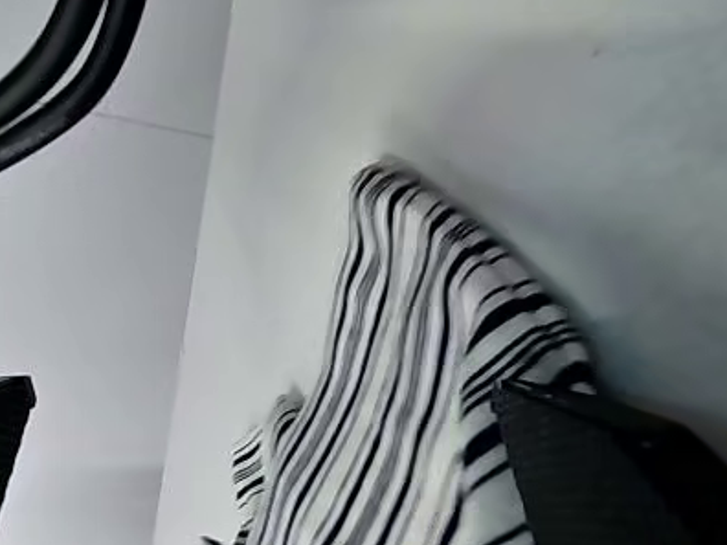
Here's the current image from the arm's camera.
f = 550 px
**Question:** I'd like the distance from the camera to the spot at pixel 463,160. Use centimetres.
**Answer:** about 18.9 cm

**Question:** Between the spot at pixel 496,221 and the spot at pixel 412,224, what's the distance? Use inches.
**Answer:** about 1.2 in

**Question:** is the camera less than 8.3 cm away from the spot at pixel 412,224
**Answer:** no

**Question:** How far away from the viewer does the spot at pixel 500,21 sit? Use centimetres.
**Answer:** about 18.5 cm

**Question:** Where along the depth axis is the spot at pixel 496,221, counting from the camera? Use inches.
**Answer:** about 6.6 in

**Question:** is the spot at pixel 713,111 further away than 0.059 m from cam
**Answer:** yes

